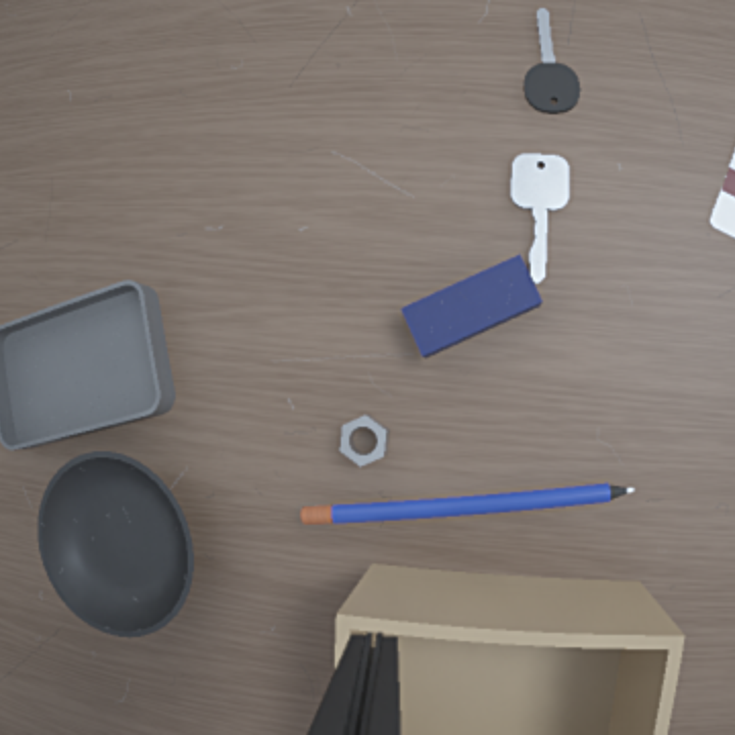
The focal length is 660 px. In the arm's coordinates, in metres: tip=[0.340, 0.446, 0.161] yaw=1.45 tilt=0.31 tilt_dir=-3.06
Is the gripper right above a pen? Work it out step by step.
Pen: at (462, 505)
Spot straight below the gripper: (447, 494)
Offset right in the picture: about 0.007 m
Offset up in the picture: about -0.003 m
Picture right, in the arm's axes = (cos(yaw), sin(yaw)) = (cos(1.45), sin(1.45)) = (0.121, 0.993)
Picture up, in the arm's axes = (-sin(yaw), cos(yaw)) = (-0.993, 0.121)
Move = offset right * picture right + offset up * picture up = 0.007 * (0.121, 0.993) + (-0.003) * (-0.993, 0.121) = (0.004, 0.007) m
New position = tip + move = (0.340, 0.446) + (0.004, 0.007) = (0.344, 0.453) m
Distance to move = sqrt(0.004^2 + 0.007^2) = 0.008 m
Lined up (within 0.02 m)? 0.008 < 0.02, so yes
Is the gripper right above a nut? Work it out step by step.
Nut: at (354, 450)
Spot straight below the gripper: (447, 494)
Offset right in the picture: about -0.040 m
Offset up in the picture: about 0.018 m
Picture right, in the arm's axes = (cos(yaw), sin(yaw)) = (cos(1.45), sin(1.45)) = (0.121, 0.993)
Picture up, in the arm's axes = (-sin(yaw), cos(yaw)) = (-0.993, 0.121)
Move = offset right * picture right + offset up * picture up = -0.040 * (0.121, 0.993) + 0.018 * (-0.993, 0.121) = (-0.023, -0.038) m
New position = tip + move = (0.340, 0.446) + (-0.023, -0.038) = (0.317, 0.408) m
Distance to move = sqrt((-0.023)^2 + (-0.038)^2) = 0.044 m
Lined up (within 0.02 m)? 0.044 >= 0.02, so no
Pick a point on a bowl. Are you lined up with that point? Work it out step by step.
Bowl: at (115, 544)
Spot straight below the gripper: (447, 494)
Offset right in the picture: about -0.163 m
Offset up in the picture: about -0.038 m
Picture right, in the arm's axes = (cos(yaw), sin(yaw)) = (cos(1.45), sin(1.45)) = (0.121, 0.993)
Picture up, in the arm's axes = (-sin(yaw), cos(yaw)) = (-0.993, 0.121)
Move = offset right * picture right + offset up * picture up = -0.163 * (0.121, 0.993) + (-0.038) * (-0.993, 0.121) = (0.018, -0.166) m
New position = tip + move = (0.340, 0.446) + (0.018, -0.166) = (0.358, 0.280) m
Distance to move = sqrt(0.018^2 + (-0.166)^2) = 0.167 m
Lined up (within 0.02 m)? 0.167 >= 0.02, so no
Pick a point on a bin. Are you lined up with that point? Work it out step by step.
Bin: at (519, 674)
Spot straight below the gripper: (447, 494)
Offset right in the picture: about 0.036 m
Offset up in the picture: about -0.083 m
Picture right, in the arm's axes = (cos(yaw), sin(yaw)) = (cos(1.45), sin(1.45)) = (0.121, 0.993)
Picture up, in the arm's axes = (-sin(yaw), cos(yaw)) = (-0.993, 0.121)
Move = offset right * picture right + offset up * picture up = 0.036 * (0.121, 0.993) + (-0.083) * (-0.993, 0.121) = (0.087, 0.026) m
New position = tip + move = (0.340, 0.446) + (0.087, 0.026) = (0.427, 0.472) m
Distance to move = sqrt(0.087^2 + 0.026^2) = 0.091 m
Lined up (within 0.02 m)? 0.091 >= 0.02, so no
